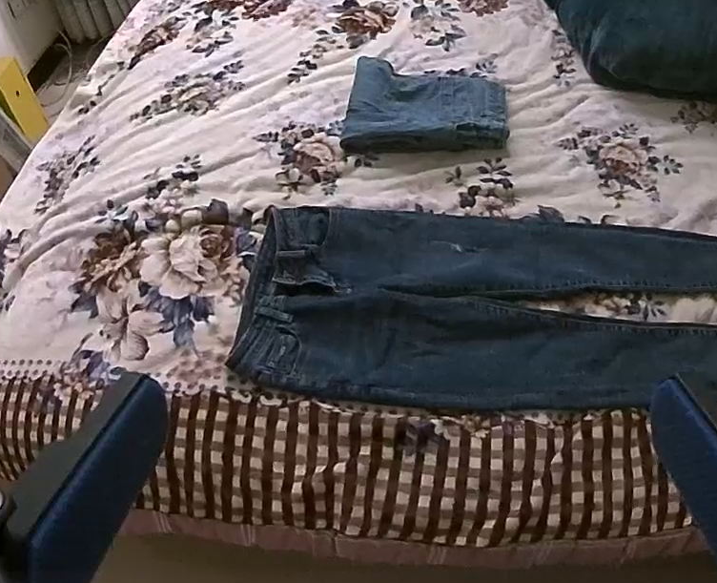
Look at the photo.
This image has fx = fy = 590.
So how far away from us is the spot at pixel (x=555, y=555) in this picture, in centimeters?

approx. 72.3 centimeters

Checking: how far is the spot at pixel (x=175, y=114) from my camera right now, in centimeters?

approx. 120.3 centimeters

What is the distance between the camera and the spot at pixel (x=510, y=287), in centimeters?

approx. 87.6 centimeters

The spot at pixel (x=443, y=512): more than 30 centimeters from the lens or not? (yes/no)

yes

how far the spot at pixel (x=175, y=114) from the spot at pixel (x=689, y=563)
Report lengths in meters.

approx. 1.491 meters

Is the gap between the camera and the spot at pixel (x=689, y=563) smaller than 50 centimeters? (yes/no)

no

